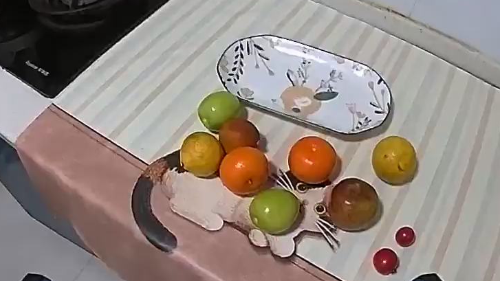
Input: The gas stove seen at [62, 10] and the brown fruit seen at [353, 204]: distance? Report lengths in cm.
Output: 63.4 cm.
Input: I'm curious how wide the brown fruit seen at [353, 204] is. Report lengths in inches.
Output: 2.8 in.
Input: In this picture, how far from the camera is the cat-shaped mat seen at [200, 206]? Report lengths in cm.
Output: 54.7 cm.
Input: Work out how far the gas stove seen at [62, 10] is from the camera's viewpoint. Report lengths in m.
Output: 0.743 m.
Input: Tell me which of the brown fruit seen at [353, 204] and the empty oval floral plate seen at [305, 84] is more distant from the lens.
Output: The empty oval floral plate.
